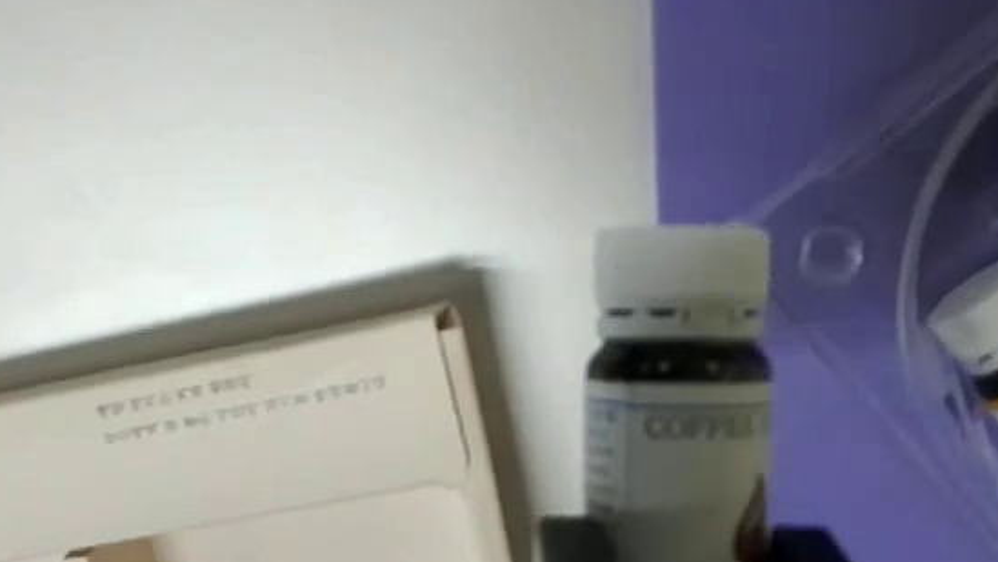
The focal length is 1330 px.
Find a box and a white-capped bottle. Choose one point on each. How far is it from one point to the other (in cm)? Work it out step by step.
Box: at (64, 471), depth ≈ 28.6 cm
White-capped bottle: at (677, 468), depth ≈ 16.4 cm
Offset across the image ≈ 11.1 cm
Depth offset = 28.6 - 16.4 = 12.2 cm
Total distance = sqrt(offset across the image^2 + depth offset^2) = sqrt(11.1^2 + 12.2^2) = 16.5 cm
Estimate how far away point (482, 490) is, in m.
0.28
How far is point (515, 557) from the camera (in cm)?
31.3
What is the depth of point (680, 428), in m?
0.16
